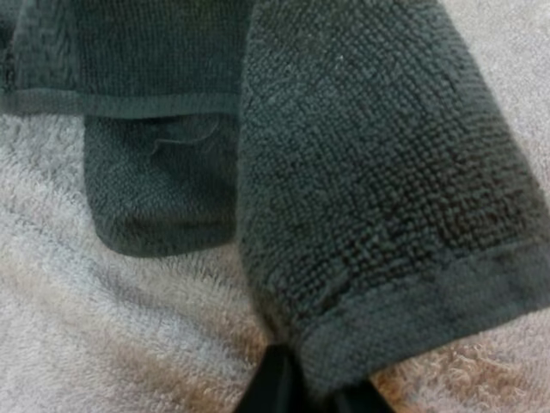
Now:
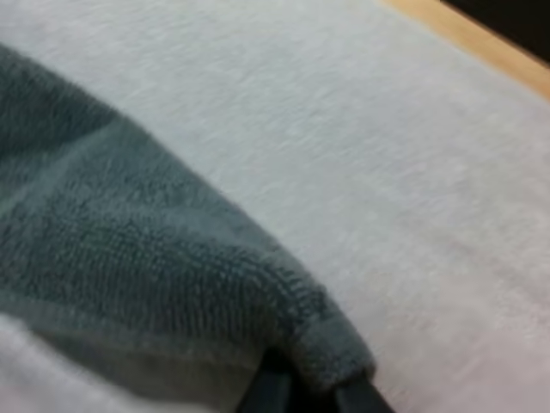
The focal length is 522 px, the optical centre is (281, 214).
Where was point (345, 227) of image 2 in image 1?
out of view
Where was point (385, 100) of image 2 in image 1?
out of view
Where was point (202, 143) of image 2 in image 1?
out of view
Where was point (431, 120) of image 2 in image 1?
out of view
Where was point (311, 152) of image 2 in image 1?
out of view
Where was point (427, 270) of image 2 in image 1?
out of view
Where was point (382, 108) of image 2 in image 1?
out of view
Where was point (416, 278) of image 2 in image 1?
out of view
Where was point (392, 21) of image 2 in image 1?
out of view
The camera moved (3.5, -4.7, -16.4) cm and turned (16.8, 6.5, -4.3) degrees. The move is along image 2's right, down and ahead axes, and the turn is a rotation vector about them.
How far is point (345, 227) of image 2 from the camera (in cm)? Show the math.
In image 1: out of view, so can't triangulate
Estimated depth ≈ 41.7 cm
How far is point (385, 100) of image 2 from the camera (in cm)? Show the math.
In image 1: out of view, so can't triangulate
Estimated depth ≈ 46.7 cm
